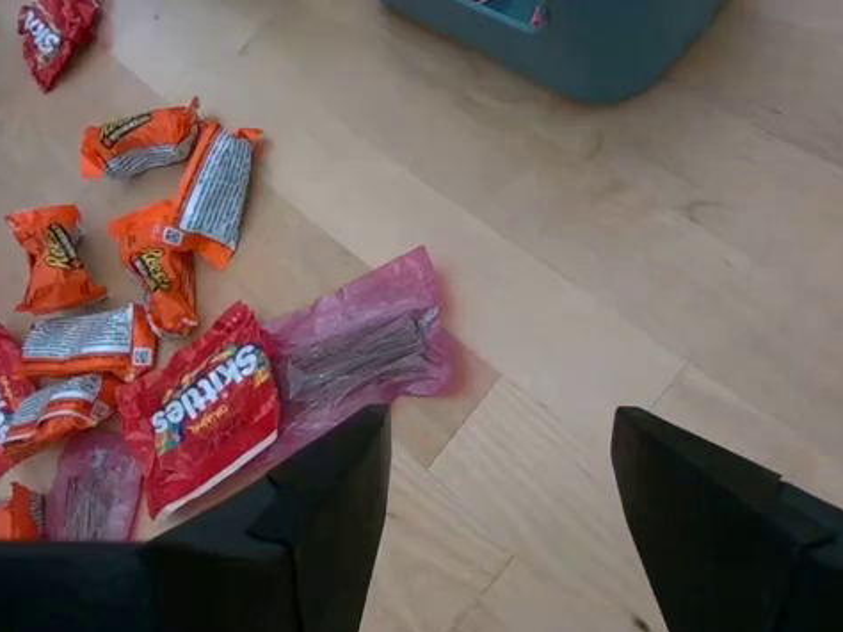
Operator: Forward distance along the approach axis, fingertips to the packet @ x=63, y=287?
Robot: About 18.4 centimetres.
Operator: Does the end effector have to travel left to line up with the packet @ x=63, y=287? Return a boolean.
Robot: true
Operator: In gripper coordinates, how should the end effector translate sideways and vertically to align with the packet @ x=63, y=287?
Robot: 21.0 centimetres to the left / 3.0 centimetres down.
